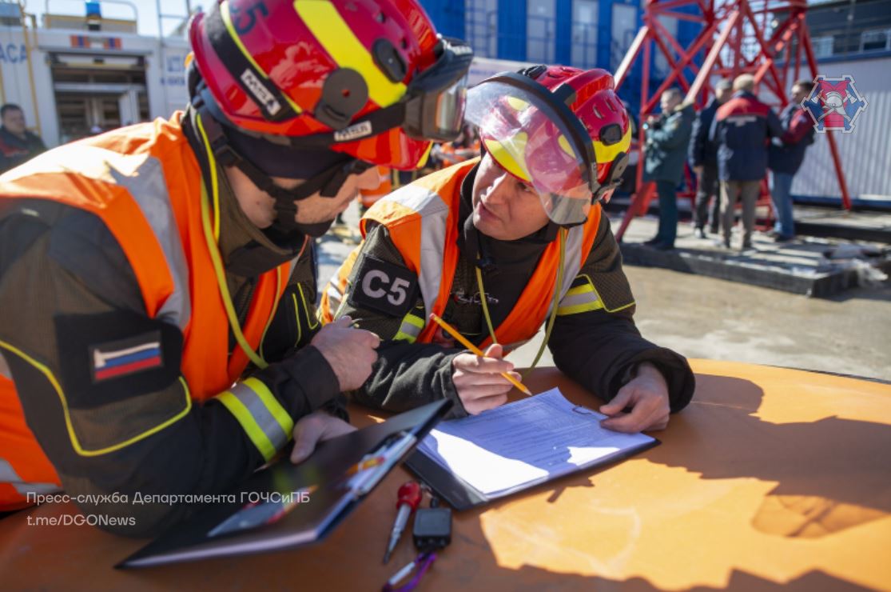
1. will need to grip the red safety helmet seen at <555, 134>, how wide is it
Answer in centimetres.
Approx. 21.5 centimetres.
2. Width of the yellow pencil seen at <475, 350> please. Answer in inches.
Approx. 0.3 inches.
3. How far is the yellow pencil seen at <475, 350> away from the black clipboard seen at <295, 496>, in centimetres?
Approx. 41.7 centimetres.
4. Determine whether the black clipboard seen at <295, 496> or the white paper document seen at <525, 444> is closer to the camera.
The black clipboard.
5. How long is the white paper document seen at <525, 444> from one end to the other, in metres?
Approx. 0.260 metres.
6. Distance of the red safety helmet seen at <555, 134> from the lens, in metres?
Approx. 1.125 metres.
